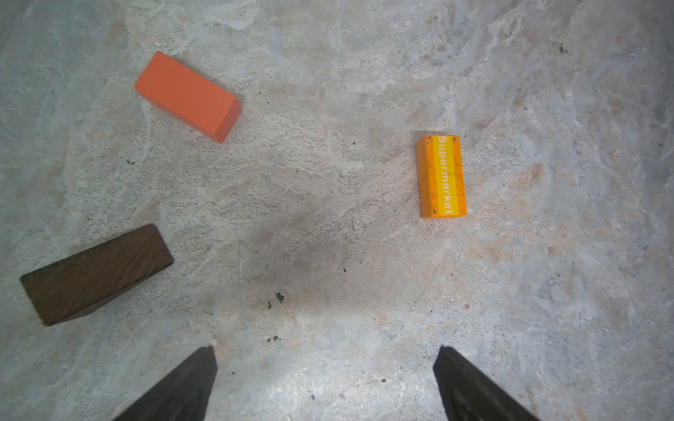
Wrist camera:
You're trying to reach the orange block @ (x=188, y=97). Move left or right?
left
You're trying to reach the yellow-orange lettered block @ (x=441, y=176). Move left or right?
right
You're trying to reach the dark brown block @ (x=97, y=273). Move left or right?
left
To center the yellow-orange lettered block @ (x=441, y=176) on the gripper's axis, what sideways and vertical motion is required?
3.5 in to the right / 1.5 in up
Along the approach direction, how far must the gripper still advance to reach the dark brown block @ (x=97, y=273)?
2.2 in
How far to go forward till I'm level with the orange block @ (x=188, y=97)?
4.6 in
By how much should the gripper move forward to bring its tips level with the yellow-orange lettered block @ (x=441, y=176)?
4.3 in
